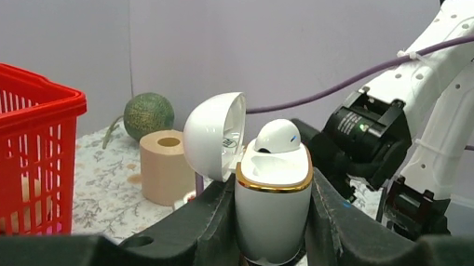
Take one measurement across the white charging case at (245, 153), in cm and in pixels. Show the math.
Physical size ≈ 5.7 cm
Opposite edges: (212, 98), (301, 244)
Size in the image = √((301 - 212)² + (244 - 98)²) = 171 px
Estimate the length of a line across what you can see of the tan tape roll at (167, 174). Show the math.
Physical size ≈ 14.0 cm
Opposite edges: (165, 131), (169, 206)
Size in the image = √((169 - 165)² + (206 - 131)²) = 75 px
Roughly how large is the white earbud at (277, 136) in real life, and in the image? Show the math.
Physical size ≈ 1.6 cm
Opposite edges: (257, 136), (300, 136)
Size in the image = 300 - 257 = 43 px
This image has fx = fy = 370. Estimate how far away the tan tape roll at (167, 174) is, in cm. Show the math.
Distance from the camera = focal length · physical size / size in the image = 370 · 14.0 / 75 = 69.1 cm
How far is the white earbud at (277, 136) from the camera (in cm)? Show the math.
Distance from the camera = focal length · physical size / size in the image = 370 · 1.6 / 43 = 13.8 cm
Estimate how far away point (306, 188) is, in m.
0.111
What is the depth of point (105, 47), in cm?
92.1
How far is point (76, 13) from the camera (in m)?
0.821
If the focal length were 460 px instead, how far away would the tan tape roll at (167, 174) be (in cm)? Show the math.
Distance from the camera = focal length · physical size / size in the image = 460 · 14.0 / 75 = 85.9 cm
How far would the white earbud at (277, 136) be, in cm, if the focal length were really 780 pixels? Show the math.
Distance from the camera = focal length · physical size / size in the image = 780 · 1.6 / 43 = 29.0 cm
